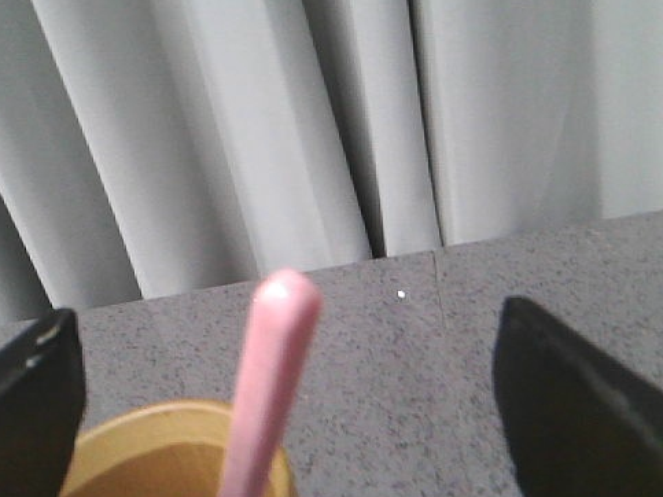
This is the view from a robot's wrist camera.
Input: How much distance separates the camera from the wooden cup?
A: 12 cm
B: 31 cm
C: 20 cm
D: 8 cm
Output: C
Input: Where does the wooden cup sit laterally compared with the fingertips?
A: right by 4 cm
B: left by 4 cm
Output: B
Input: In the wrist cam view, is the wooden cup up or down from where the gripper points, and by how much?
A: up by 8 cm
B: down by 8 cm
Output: B
